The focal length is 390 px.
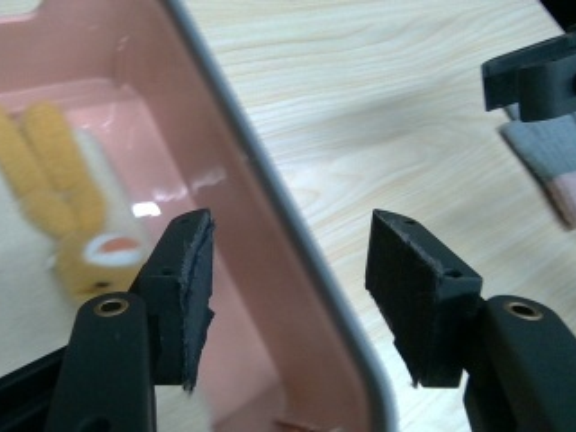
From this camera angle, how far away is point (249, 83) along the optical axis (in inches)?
11.79

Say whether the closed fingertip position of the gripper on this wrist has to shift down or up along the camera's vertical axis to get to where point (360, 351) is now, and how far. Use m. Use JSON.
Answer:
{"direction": "down", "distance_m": 0.046}

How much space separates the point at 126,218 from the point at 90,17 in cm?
11.5

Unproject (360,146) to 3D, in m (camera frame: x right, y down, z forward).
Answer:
(0.057, -0.055, 0.318)

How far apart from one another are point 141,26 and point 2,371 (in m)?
0.183

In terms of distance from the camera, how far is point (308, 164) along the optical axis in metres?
0.292

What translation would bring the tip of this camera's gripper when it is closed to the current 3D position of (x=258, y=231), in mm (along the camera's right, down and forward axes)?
(-15, 0, 75)

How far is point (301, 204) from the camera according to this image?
27.6 cm

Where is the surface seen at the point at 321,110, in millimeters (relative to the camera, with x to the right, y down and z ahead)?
(26, -85, 317)

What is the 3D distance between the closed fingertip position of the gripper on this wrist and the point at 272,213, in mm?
62

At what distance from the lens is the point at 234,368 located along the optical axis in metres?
0.218

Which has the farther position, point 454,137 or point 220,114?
point 454,137

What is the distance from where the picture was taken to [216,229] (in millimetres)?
228

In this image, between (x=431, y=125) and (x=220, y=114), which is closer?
(x=220, y=114)

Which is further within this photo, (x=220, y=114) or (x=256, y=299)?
(x=256, y=299)

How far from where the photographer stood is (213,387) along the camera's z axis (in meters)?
0.210

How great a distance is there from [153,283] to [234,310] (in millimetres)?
169

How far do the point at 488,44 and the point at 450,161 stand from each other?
18.7 centimetres

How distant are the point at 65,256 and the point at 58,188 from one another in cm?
4.7

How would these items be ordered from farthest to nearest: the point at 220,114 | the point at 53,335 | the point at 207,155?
the point at 207,155
the point at 220,114
the point at 53,335

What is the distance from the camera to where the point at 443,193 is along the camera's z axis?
33.3 cm

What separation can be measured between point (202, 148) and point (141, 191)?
5.5cm

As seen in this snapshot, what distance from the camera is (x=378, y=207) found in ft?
0.989

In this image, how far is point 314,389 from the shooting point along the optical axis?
0.633 ft

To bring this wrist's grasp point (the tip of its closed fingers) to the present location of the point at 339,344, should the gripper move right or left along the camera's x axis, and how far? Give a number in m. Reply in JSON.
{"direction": "right", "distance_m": 0.021}

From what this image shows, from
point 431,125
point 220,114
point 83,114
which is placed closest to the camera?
point 220,114

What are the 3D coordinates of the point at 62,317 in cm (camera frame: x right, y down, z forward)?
(-9.1, 4.1, 14.9)
